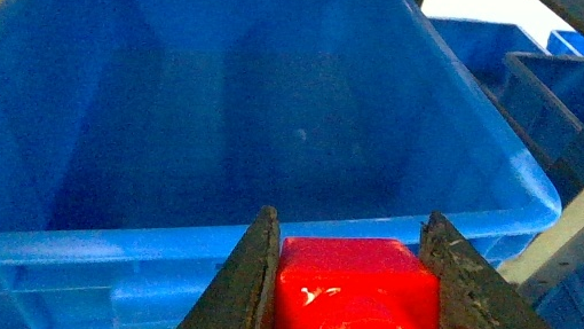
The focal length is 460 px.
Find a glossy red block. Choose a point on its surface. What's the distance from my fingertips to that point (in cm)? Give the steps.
Where the fingertips would meet: pixel (341, 228), depth ~ 10.1 cm
Glossy red block: pixel (354, 307), depth ~ 7.4 cm
Ahead = object depth - fingertip depth = 7.4 - 10.1 = -2.7 cm
Right of the fingertips ~ 0.0 cm
Down from the fingertips ~ 0.7 cm
Total distance = sqrt(ahead**2 + right**2 + down**2) = sqrt((-2.7)**2 + 0.0**2 + 0.7**2) = 2.8 cm
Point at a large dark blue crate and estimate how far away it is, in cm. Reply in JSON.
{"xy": [237, 136], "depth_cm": 50.2}
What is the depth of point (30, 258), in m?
0.177
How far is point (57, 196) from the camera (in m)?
0.394
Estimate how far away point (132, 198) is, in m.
0.423
